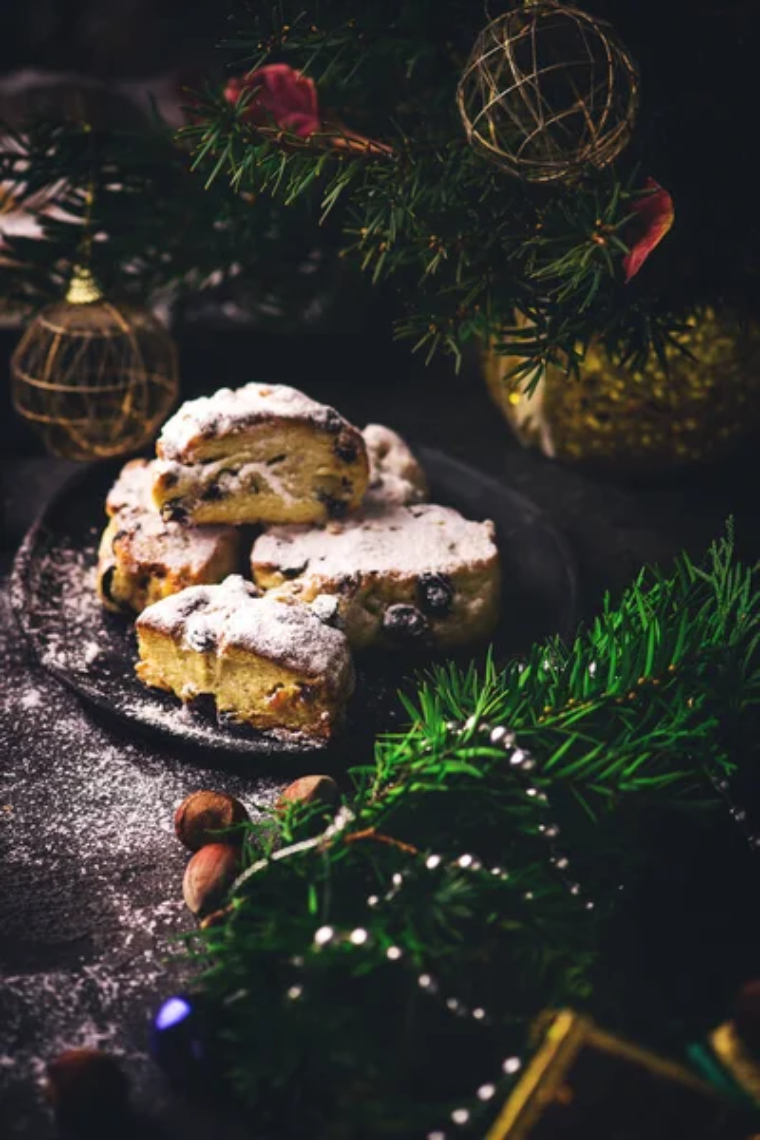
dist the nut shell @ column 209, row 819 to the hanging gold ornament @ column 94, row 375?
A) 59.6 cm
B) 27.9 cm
B) 27.9 cm
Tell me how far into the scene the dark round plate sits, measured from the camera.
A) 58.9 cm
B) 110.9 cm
A) 58.9 cm
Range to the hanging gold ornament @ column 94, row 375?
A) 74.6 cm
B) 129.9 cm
A) 74.6 cm
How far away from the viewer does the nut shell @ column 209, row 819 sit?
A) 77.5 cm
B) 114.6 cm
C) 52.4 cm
C) 52.4 cm
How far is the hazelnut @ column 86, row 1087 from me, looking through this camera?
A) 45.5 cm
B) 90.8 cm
A) 45.5 cm
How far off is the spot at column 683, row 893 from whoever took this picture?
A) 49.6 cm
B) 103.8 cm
A) 49.6 cm
